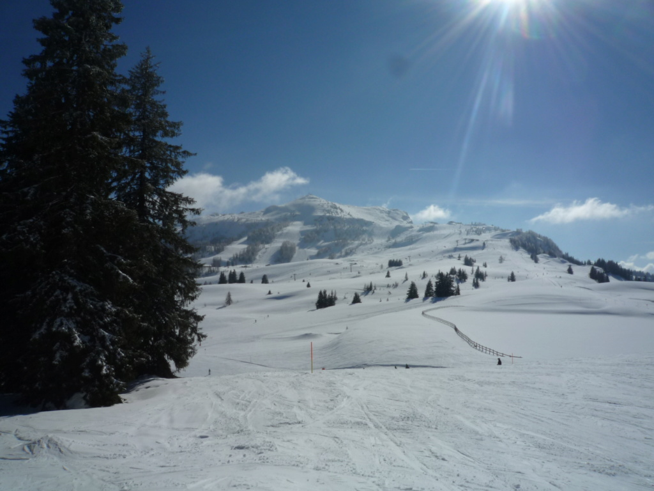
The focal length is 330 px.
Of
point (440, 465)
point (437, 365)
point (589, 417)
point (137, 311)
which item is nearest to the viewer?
point (440, 465)

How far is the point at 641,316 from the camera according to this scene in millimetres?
46500

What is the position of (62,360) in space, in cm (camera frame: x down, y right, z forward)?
(335, -774, 950)

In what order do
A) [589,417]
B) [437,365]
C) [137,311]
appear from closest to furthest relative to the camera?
[589,417], [137,311], [437,365]

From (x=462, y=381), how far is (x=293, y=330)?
42634mm

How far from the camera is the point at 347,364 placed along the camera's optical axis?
1135 inches

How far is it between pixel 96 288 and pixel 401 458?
35.1 feet

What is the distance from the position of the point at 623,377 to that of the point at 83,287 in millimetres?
22269

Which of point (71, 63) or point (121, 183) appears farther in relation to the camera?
point (121, 183)

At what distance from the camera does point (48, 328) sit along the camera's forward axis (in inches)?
376

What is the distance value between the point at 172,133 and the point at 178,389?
37.4 feet

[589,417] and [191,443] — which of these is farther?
[589,417]

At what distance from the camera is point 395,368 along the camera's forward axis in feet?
70.7

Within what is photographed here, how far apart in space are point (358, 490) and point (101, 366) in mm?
8766

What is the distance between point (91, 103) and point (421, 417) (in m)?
14.8

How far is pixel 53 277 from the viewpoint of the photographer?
9938 millimetres

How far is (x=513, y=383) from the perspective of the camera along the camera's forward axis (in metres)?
14.4

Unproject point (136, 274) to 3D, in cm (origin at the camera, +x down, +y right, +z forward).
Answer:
(106, -693, 1181)

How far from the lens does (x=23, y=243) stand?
9250 millimetres

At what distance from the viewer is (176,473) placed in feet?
20.3

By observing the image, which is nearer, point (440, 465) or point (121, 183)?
point (440, 465)

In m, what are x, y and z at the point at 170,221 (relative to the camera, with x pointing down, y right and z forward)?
(-1.10, -7.19, 14.97)

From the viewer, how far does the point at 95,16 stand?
38.0 ft
